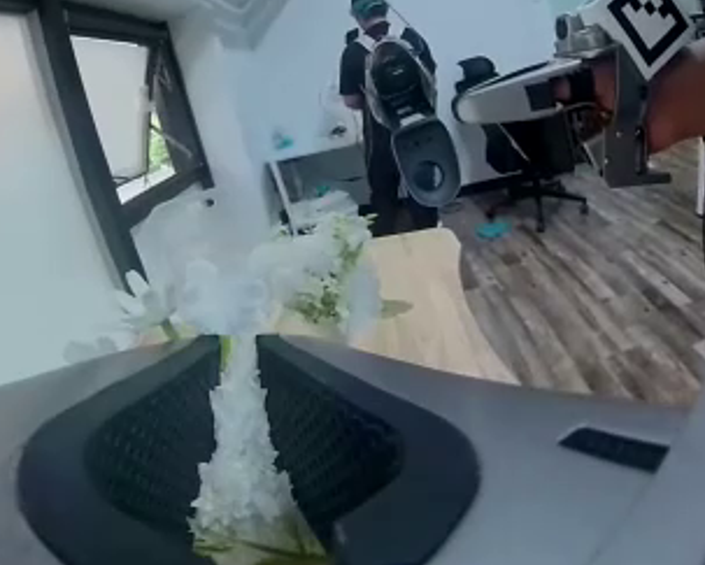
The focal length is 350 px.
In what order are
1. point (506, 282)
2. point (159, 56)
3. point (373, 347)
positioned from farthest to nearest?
point (506, 282) → point (159, 56) → point (373, 347)

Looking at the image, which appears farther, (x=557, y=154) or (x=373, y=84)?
(x=373, y=84)

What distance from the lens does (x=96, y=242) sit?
0.99 m

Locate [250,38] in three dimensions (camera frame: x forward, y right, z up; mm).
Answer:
(1977, -627, 1683)

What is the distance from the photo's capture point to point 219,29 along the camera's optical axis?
1.45 m

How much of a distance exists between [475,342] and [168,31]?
1.87 meters

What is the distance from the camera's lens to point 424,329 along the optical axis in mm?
629

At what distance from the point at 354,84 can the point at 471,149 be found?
138.9 centimetres

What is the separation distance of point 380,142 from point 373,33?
0.56m

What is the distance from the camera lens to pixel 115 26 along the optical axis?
2.956ft

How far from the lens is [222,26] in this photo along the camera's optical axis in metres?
1.48

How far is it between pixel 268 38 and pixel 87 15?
1.53 metres

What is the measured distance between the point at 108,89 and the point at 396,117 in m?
1.37

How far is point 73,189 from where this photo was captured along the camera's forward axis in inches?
34.16

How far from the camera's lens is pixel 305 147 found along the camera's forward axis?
2.27 metres

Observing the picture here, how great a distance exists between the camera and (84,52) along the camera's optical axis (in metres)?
0.85

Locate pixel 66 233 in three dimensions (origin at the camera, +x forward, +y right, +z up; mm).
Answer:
(847, -863, 98)

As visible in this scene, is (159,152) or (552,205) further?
(552,205)

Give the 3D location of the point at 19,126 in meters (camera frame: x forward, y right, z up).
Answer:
(0.623, -0.919, 0.387)

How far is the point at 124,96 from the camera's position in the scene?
4.019 ft

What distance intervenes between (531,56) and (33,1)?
301.7 cm

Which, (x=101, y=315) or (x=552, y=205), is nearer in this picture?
(x=101, y=315)

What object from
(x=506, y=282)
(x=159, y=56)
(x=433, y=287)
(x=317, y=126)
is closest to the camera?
(x=433, y=287)
